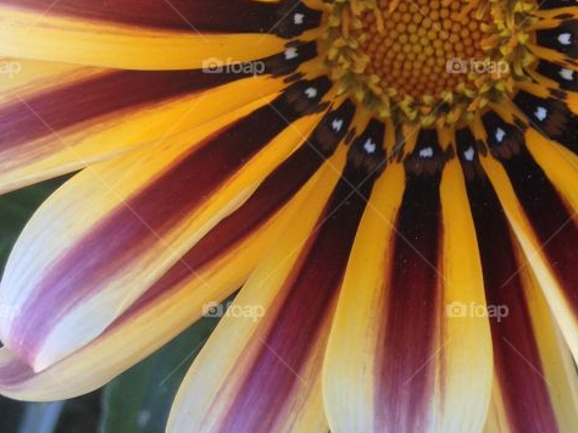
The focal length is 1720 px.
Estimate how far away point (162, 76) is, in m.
0.128
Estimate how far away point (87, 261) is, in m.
0.114
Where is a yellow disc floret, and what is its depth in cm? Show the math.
Location: (424, 28)
Edge pixels: (323, 1), (531, 56)
Size in the image = √((531 − 323)² + (56 − 1)²) = 215 px
Physical size ≈ 1.8 cm
Distance = focal length × physical size ÷ size in the image = 1720 × 1.8 ÷ 215 = 14.4 cm
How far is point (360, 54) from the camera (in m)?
0.142
